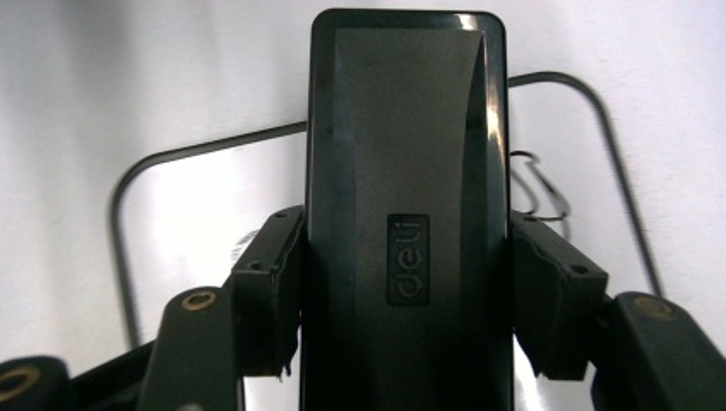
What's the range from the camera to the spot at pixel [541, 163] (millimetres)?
~123 mm
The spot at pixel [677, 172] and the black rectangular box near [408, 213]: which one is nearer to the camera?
the black rectangular box near [408, 213]
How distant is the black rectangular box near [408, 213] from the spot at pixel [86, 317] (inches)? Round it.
~4 in
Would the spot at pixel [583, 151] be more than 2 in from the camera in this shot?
yes
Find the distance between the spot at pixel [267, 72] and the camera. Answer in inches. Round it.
~5 in
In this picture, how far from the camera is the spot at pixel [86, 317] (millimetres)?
~115 mm
